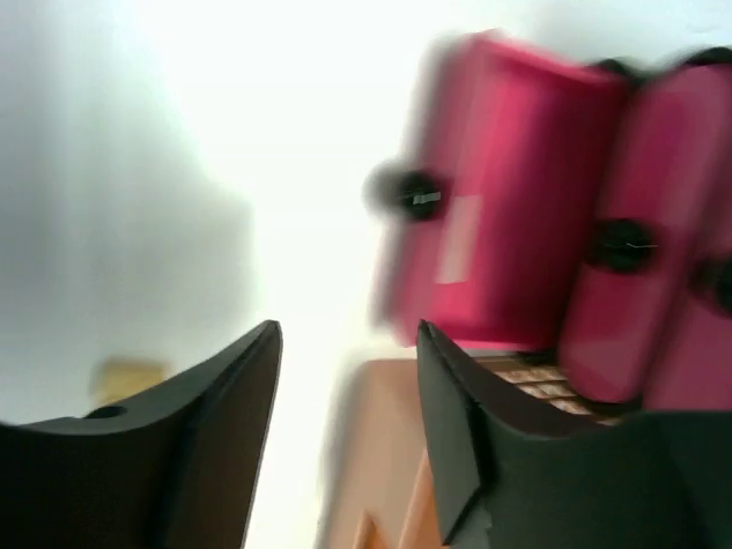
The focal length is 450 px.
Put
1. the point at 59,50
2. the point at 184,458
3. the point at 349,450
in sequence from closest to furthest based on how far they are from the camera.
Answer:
the point at 184,458
the point at 59,50
the point at 349,450

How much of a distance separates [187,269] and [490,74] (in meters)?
0.190

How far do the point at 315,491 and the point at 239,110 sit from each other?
25.9 centimetres

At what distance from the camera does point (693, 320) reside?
0.708 ft

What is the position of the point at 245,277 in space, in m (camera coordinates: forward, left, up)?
(0.252, 0.067, -0.002)

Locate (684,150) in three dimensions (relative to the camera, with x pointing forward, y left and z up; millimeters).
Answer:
(223, -158, 61)

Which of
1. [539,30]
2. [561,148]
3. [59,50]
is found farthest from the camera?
[561,148]

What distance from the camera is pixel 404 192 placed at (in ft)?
0.852

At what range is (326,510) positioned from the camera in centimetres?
33.3

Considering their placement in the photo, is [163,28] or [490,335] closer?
[163,28]

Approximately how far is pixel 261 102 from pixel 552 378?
253mm

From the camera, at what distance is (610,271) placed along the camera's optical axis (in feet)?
0.825

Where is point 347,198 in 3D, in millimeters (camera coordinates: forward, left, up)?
(259, 11, 43)

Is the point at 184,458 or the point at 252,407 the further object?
the point at 252,407

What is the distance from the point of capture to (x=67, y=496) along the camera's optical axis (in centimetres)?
4.7

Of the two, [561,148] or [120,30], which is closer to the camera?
[120,30]

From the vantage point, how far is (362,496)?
1.011 ft

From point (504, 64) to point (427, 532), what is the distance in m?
0.281

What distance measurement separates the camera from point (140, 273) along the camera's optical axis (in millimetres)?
230

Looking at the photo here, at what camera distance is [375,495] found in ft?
0.955

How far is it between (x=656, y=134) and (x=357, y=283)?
0.182m

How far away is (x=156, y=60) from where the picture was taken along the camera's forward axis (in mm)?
204

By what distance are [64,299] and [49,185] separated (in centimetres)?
5.6
